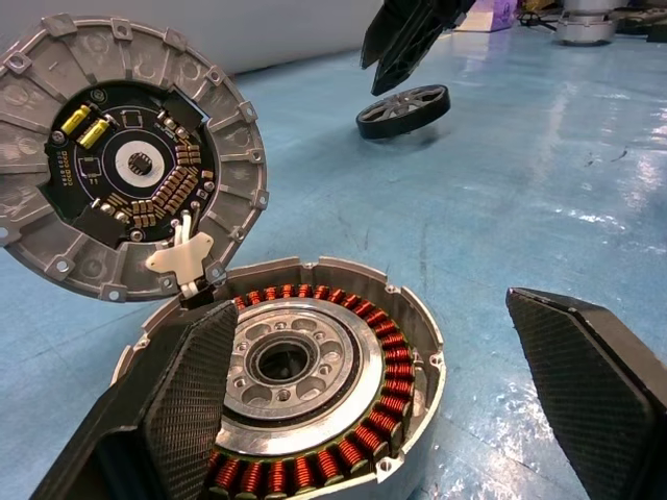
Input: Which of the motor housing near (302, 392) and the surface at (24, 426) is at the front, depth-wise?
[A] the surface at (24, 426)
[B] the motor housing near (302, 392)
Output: B
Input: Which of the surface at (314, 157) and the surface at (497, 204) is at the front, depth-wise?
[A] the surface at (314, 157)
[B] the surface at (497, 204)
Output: B
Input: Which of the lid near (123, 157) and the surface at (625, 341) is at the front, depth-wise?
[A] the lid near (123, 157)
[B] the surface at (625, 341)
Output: B
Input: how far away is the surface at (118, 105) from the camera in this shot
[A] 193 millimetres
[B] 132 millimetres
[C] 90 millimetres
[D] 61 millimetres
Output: B
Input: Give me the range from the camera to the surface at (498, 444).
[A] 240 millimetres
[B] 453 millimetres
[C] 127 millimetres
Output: C
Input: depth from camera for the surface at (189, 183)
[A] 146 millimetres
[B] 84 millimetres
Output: A
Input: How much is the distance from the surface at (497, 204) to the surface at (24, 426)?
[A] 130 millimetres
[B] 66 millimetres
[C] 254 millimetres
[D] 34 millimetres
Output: C
